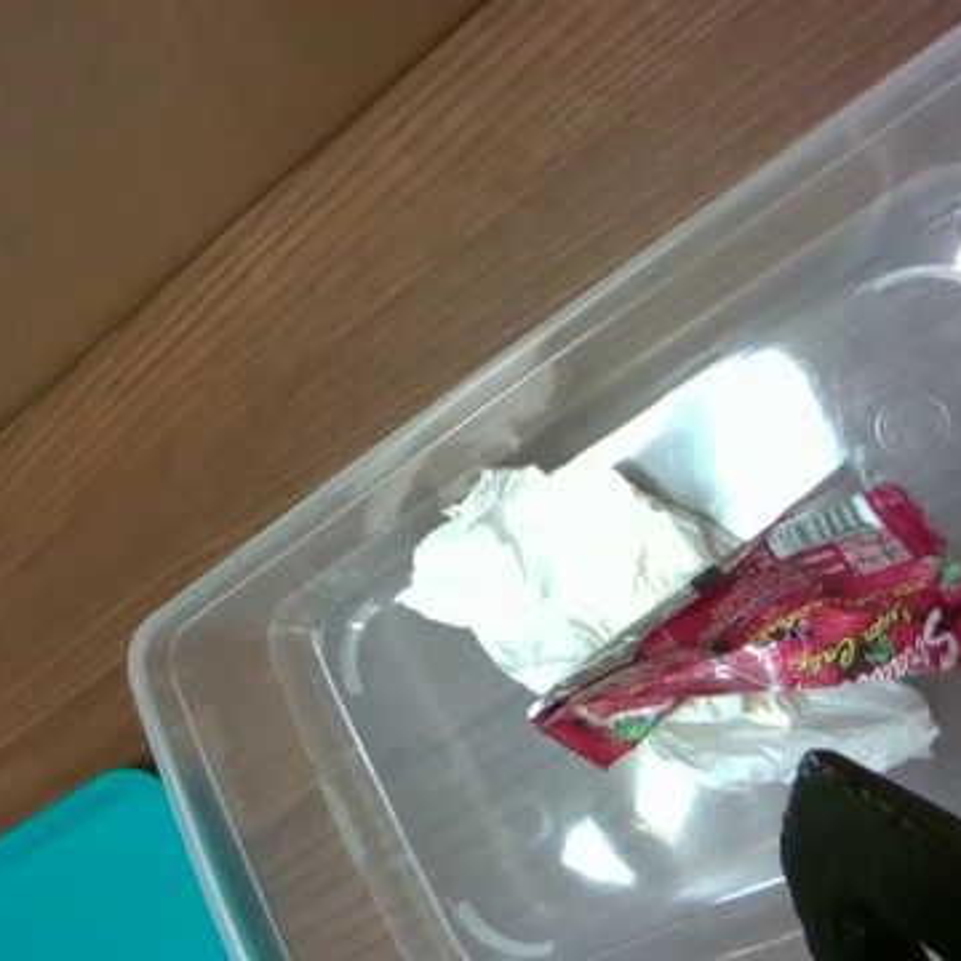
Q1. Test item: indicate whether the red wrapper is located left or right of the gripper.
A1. right

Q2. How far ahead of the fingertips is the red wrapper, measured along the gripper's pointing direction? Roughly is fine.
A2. about 141 mm

